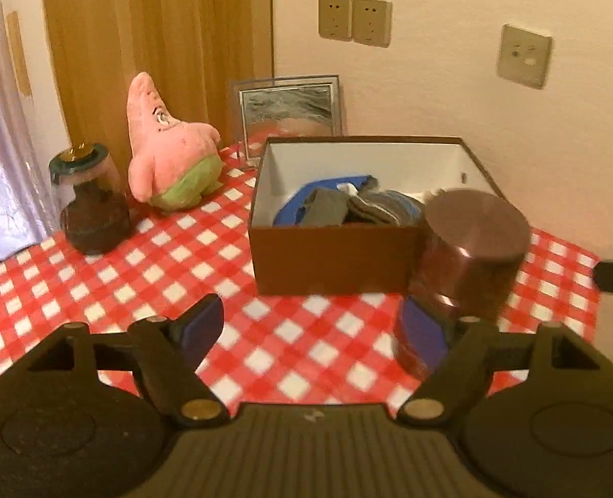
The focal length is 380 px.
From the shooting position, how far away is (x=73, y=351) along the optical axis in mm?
75

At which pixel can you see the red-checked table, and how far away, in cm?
(130, 293), 50.6 cm

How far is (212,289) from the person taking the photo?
51.4cm

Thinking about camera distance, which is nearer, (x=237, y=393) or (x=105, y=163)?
(x=237, y=393)

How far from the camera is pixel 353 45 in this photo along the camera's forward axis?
671 millimetres

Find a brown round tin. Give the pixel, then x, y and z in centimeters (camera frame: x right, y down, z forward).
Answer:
[471, 242], at (13.3, -0.3, 28.8)

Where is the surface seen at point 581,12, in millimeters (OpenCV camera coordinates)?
(408, -336, 368)

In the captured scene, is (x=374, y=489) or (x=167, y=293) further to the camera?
(x=167, y=293)

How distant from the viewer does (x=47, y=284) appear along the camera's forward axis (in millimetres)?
507

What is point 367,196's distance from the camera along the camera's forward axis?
22.59 inches

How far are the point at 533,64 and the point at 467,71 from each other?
0.399 feet

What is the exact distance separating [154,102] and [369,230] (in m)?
0.445

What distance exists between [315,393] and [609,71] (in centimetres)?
60.6

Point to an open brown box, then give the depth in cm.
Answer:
(333, 257), 45.6 cm

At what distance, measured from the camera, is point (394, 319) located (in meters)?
0.437

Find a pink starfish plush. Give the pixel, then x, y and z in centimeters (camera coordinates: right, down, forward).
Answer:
[171, 150], at (-22.2, -15.6, 57.9)

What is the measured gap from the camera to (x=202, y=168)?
2.036ft

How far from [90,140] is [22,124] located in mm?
811

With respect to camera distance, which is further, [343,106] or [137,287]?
[343,106]

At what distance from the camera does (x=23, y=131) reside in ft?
3.421

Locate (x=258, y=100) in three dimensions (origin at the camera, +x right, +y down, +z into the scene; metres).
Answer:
(-0.095, -0.285, 0.696)
